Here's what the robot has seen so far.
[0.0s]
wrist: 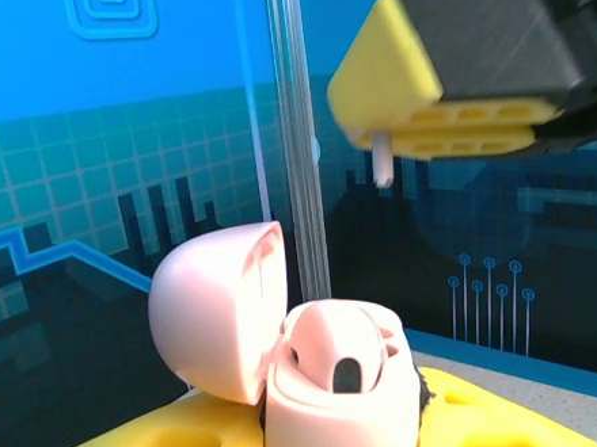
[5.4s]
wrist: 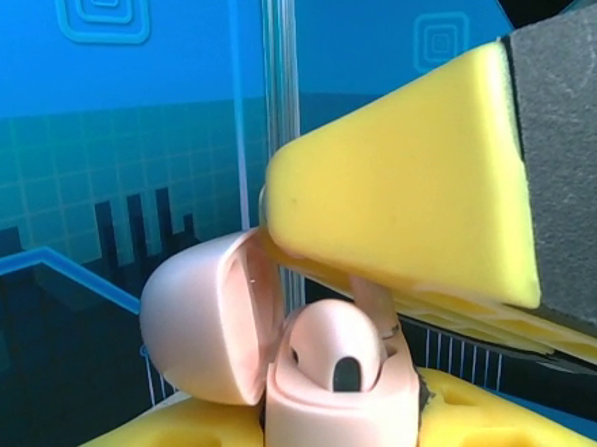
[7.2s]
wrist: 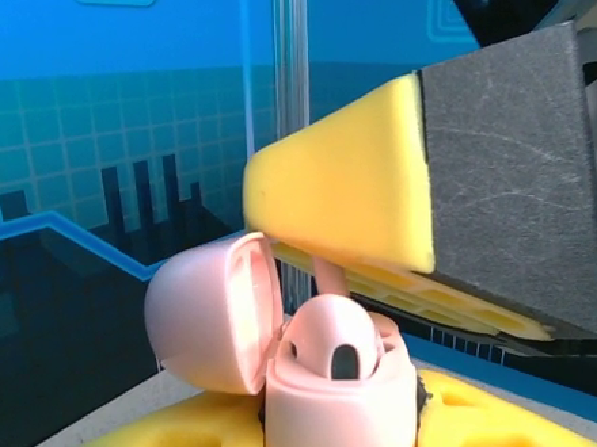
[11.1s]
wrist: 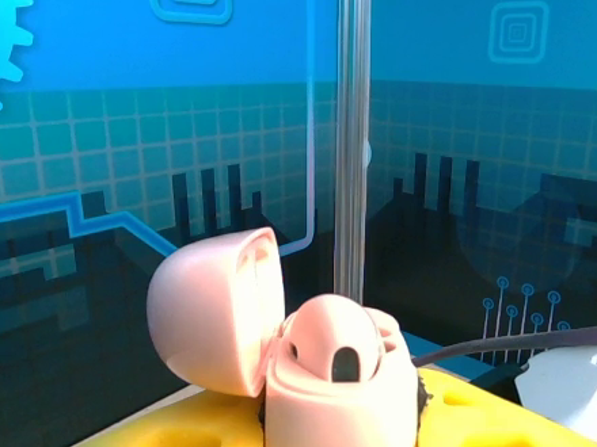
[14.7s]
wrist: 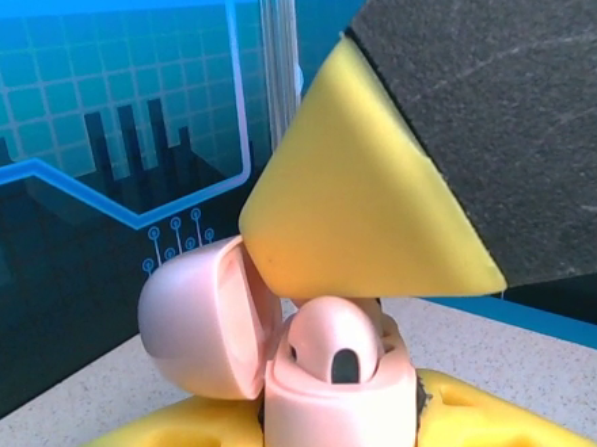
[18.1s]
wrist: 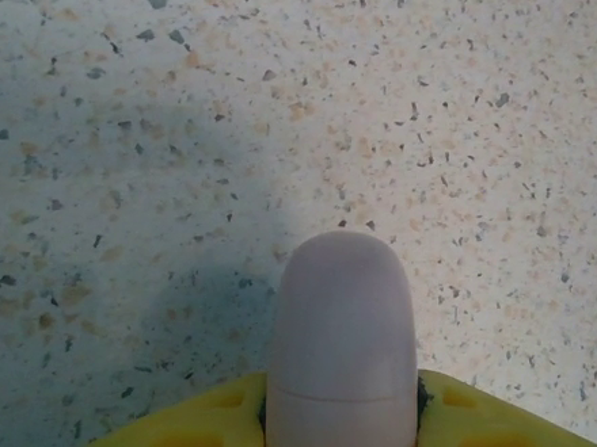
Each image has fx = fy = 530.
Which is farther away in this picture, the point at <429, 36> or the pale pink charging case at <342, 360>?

point at <429, 36>

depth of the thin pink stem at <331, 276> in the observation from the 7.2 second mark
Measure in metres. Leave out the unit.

0.100

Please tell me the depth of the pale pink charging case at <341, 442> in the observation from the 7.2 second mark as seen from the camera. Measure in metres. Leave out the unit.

0.063

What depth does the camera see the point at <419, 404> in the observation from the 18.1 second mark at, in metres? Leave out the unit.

0.081

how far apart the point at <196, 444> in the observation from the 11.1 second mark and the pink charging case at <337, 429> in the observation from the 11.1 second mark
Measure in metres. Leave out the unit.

0.020

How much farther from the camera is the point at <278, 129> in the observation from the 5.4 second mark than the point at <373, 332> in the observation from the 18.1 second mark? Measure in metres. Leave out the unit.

0.766

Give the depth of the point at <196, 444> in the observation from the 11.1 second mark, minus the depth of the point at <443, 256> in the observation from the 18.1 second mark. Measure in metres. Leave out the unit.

-0.073

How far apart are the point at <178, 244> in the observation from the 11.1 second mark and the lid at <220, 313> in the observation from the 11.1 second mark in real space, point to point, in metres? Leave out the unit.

0.636

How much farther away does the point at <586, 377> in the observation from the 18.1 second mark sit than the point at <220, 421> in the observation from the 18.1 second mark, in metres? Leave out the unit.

0.087

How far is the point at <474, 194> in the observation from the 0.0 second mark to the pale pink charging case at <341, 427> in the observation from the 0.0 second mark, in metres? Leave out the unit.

0.696

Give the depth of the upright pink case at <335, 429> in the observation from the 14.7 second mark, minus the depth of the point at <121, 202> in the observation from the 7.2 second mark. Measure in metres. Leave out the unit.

-0.592

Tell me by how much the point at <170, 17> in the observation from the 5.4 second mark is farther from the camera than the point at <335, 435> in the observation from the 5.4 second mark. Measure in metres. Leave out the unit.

0.609

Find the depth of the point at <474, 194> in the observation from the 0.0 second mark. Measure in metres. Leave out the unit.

0.718

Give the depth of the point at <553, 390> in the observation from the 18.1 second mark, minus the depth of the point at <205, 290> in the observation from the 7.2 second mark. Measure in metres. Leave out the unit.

0.081

